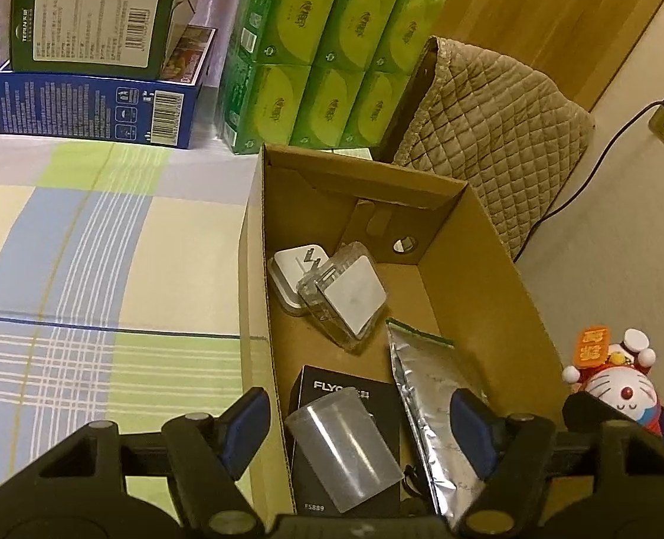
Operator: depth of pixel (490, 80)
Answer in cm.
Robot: Close to 66.8 cm.
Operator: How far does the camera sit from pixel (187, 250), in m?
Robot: Roughly 0.432 m from the viewpoint.
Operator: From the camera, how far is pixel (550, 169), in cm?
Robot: Pixel (550, 169) sits about 80.6 cm away.
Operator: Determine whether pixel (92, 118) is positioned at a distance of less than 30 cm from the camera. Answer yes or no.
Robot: No.
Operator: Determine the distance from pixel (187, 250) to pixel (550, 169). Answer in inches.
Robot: Close to 28.4 in.
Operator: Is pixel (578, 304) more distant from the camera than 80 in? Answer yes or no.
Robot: No.
